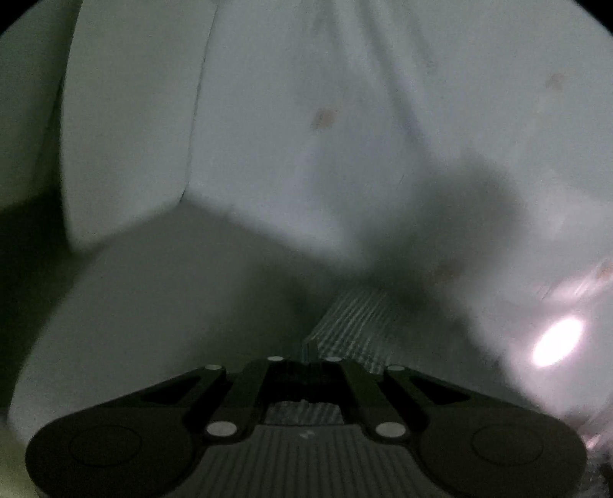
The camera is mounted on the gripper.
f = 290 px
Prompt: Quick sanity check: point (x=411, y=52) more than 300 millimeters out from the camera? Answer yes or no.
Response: Yes

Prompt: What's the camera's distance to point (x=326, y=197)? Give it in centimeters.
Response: That's 59.9 centimeters.

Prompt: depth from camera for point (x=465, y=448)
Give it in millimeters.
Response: Roughly 49 millimeters.

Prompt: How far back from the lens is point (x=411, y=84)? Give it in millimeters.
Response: Roughly 415 millimeters from the viewpoint.

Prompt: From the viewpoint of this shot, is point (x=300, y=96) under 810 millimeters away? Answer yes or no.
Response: Yes

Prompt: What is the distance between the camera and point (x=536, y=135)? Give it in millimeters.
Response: About 346 millimeters.

